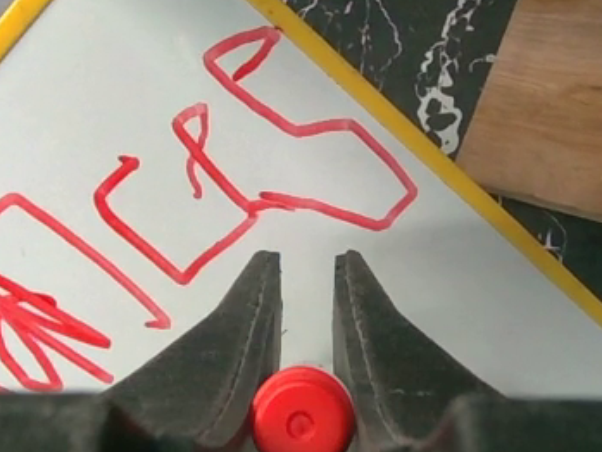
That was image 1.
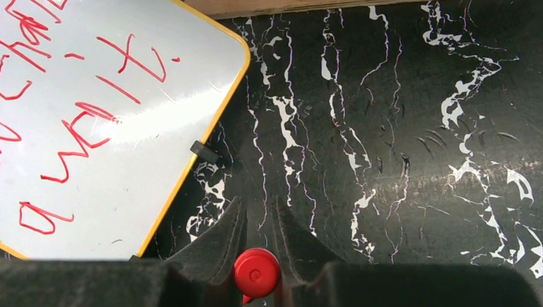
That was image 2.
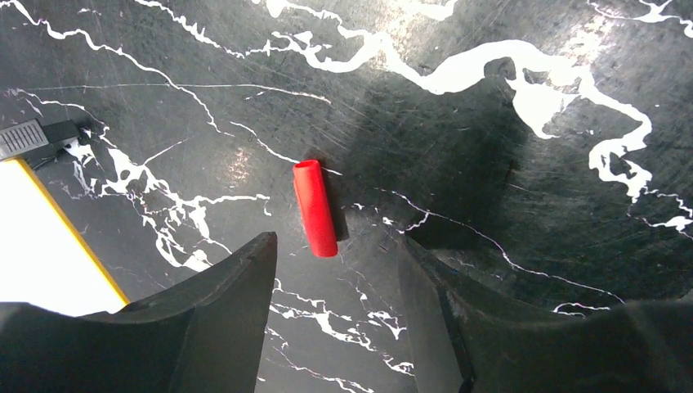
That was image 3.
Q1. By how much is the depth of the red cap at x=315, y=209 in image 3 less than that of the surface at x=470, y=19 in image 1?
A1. 26.6 cm

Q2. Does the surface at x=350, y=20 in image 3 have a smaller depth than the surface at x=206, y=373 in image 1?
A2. no

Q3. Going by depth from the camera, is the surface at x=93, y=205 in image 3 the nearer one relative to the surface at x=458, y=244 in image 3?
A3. no

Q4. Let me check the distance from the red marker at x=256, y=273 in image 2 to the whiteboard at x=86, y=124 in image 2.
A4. 34.9 cm

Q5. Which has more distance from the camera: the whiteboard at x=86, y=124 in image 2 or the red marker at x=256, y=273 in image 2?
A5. the whiteboard

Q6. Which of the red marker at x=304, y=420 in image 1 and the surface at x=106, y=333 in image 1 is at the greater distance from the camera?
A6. the surface at x=106, y=333 in image 1

